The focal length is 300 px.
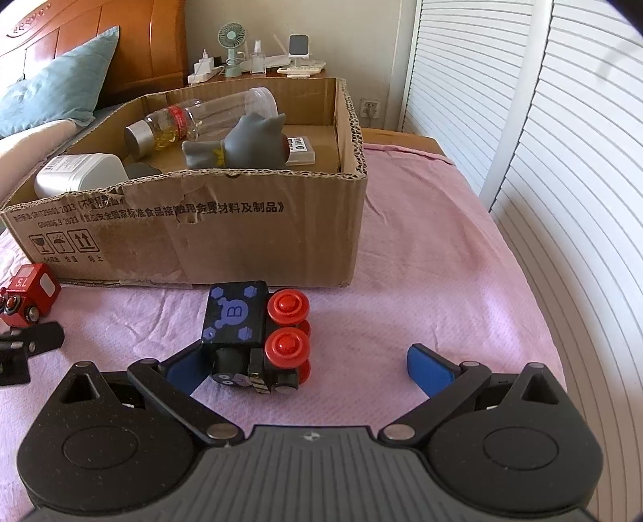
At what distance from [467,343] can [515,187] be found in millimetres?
404

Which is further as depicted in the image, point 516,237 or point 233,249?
point 516,237

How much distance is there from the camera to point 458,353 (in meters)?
0.149

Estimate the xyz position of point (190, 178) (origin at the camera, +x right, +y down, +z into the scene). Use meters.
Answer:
(-0.051, -0.042, 0.116)

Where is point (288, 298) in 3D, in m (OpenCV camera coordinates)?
(-0.010, 0.010, 0.138)

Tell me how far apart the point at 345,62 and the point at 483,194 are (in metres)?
0.832

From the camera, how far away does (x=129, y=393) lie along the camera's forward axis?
0.248 feet

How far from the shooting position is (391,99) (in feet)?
3.436

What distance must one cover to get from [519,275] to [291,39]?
3.114ft

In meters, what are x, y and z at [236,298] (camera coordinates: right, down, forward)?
(-0.035, 0.011, 0.139)

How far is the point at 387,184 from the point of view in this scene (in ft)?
0.847

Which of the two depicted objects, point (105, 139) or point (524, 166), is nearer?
point (105, 139)

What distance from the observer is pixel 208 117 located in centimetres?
24.8

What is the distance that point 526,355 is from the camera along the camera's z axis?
14.0cm

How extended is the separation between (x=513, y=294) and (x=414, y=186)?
0.445ft

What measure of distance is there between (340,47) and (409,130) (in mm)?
426

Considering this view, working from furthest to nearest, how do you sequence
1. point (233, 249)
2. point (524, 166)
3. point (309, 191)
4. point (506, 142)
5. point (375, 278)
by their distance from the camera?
point (506, 142), point (524, 166), point (375, 278), point (233, 249), point (309, 191)

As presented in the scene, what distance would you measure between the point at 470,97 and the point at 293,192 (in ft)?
2.304

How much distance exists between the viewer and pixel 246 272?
161mm

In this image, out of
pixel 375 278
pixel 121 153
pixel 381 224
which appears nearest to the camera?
pixel 375 278

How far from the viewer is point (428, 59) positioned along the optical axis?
0.747m

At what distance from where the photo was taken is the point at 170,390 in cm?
7.1

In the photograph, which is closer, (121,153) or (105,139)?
(105,139)
